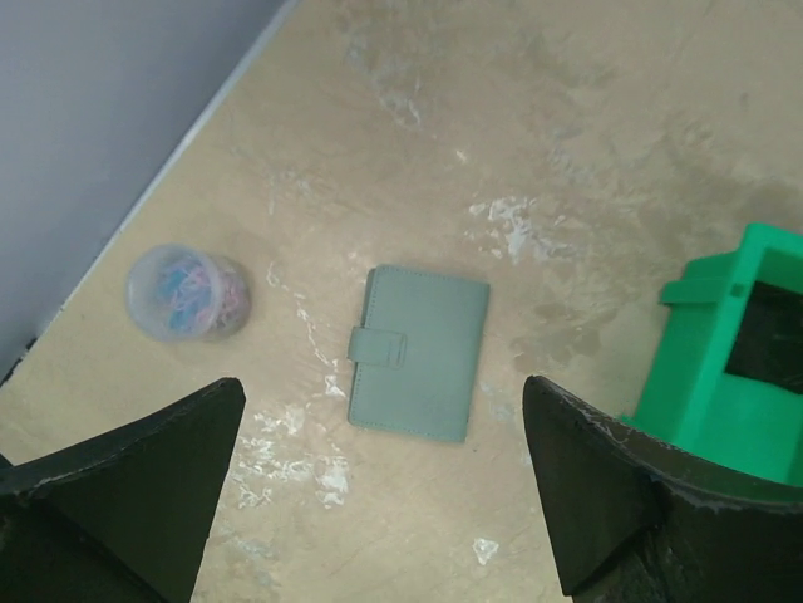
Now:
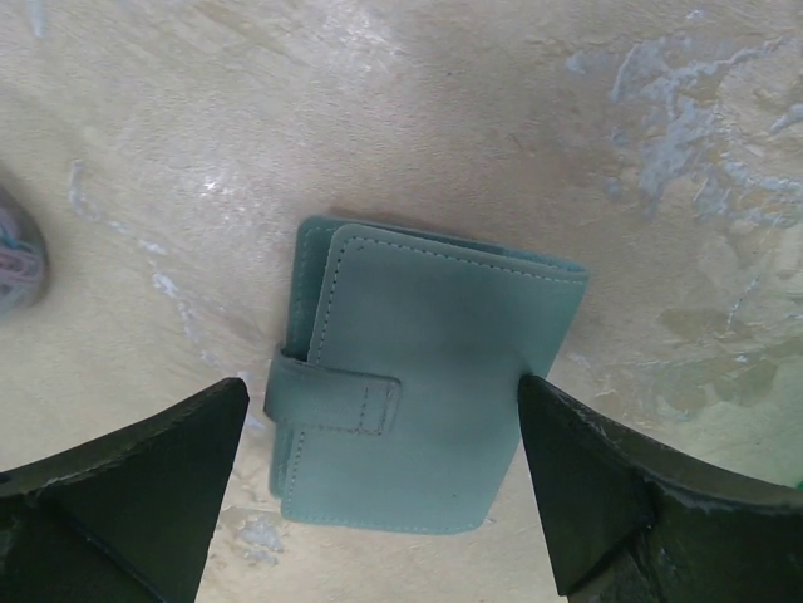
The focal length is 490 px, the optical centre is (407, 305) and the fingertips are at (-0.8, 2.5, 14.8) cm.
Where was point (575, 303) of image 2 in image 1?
[488, 297]
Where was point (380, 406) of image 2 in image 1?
[397, 349]
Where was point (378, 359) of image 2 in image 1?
[396, 325]
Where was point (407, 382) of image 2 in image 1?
[410, 337]
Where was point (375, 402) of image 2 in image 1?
[395, 347]
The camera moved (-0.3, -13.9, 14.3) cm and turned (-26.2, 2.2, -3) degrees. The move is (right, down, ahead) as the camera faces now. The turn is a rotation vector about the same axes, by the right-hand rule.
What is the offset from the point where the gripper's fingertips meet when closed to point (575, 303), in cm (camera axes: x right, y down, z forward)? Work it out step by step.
Same point in image 1: (488, 297)
Lens distortion: small
Corrected for the turn = (488, 297) rotated by (26.2, -2.2, 3) degrees = (484, 59)
Disparity in y = 59 - 303 = -244 px
Pixels from centre = 59 - 305 = -246 px
Depth = (focal length × move down - pixels from centre × move ahead) / disparity = (490 × (-13.9) - (-246) × 14.3) / (-244) = (-6811 - (-3517.8)) / (-244) = -3293.2 / (-244) = 13.5 cm
Right of the camera = (x - centre x) × depth / focal length = (575 - 407) × 13.5 / 490 = 4.6 cm
Down from the camera = (y - centre y) × depth / focal length = (303 - 305) × 13.5 / 490 = -0.1 cm
From the fingertips = (right, down, depth) - fingertips = (4.6, -0.1, 13.5) - (-0.8, 2.5, 14.8) = (5.4, -2.6, -1.3) cm
Between the fingers? no
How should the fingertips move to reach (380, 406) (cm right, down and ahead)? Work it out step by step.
Same point in image 1: (397, 349)
Lens distortion: small
Corrected for the turn = (397, 349) rotated by (26.2, -2.2, 3) degrees = (380, 115)
Disparity in y = 115 - 406 = -291 px
Pixels from centre = 115 - 305 = -190 px
Depth = (focal length × move down - pixels from centre × move ahead) / disparity = (490 × (-13.9) - (-190) × 14.3) / (-291) = (-6811 - (-2717)) / (-291) = -4094 / (-291) = 14.1 cm
Right of the camera = (x - centre x) × depth / focal length = (380 - 407) × 14.1 / 490 = -0.8 cm
Down from the camera = (y - centre y) × depth / focal length = (406 - 305) × 14.1 / 490 = 2.9 cm
From the fingertips = (right, down, depth) - fingertips = (-0.8, 2.9, 14.1) - (-0.8, 2.5, 14.8) = (0.0, 0.4, -0.7) cm
Between the fingers? yes
